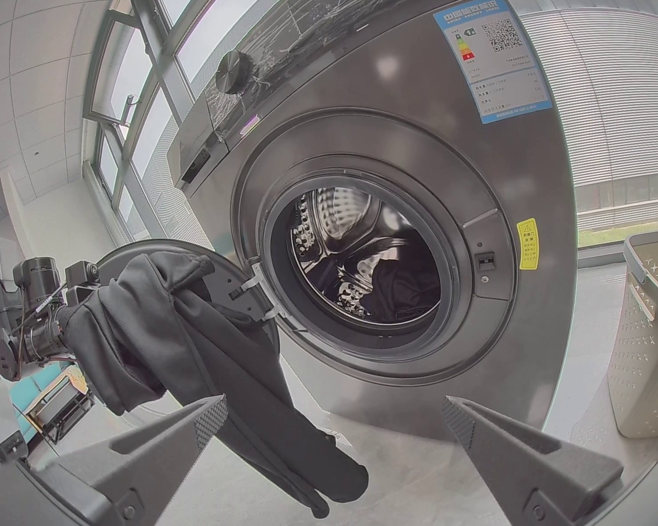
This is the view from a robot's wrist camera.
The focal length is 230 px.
Operator: At what distance from the camera does the point at column 142, row 352 appear? I need it in centimetres. Format: JSON
Robot: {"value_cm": 15.9}
Operator: Please report the distance between the lens and the point at column 419, row 170. I need it in centimetres. Format: JSON
Robot: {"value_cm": 22.1}
Operator: Is it the point at column 332, row 320 or the point at column 439, row 293 that's closer to the camera? Format: JSON
Robot: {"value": "point at column 439, row 293"}
Operator: Which one is farther, camera-wise: the point at column 388, row 143 or the point at column 211, row 389? Format: JSON
Robot: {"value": "point at column 388, row 143"}
Operator: How far does the camera sit from the point at column 128, row 177? I need it in centimetres. Format: JSON
Robot: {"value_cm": 191.5}
